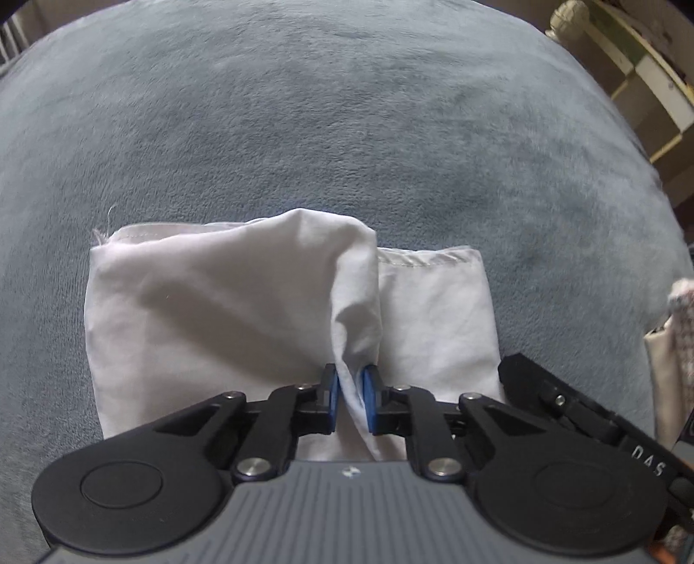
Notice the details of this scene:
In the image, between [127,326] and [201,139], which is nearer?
[127,326]

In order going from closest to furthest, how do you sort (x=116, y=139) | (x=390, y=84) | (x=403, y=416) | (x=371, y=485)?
(x=371, y=485)
(x=403, y=416)
(x=116, y=139)
(x=390, y=84)

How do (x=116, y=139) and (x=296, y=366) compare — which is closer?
(x=296, y=366)

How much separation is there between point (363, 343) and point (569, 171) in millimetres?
301

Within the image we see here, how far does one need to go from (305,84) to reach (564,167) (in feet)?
0.885

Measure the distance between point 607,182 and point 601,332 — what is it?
8.13 inches

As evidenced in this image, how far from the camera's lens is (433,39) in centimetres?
30.1

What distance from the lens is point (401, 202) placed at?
0.702ft

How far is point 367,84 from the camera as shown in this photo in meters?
0.247

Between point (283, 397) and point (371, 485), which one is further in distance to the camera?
point (283, 397)

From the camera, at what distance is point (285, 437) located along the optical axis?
7.0 cm

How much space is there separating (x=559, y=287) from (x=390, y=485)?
23.1cm

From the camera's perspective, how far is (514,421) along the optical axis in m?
0.077

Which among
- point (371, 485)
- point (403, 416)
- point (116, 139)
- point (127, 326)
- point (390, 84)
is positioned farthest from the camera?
point (390, 84)

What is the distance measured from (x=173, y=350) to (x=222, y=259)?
2.05 inches

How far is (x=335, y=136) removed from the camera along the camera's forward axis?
0.731ft

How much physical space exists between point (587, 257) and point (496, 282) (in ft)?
0.397

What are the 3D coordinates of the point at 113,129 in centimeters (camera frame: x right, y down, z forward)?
(-20.6, -14.8, 19.8)

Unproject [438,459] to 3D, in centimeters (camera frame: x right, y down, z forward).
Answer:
(1.9, 3.4, 6.2)

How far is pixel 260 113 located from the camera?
0.220 m

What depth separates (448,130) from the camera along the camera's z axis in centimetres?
24.5

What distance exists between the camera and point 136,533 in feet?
0.117

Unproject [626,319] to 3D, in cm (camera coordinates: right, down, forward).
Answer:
(26.6, 2.0, 22.7)
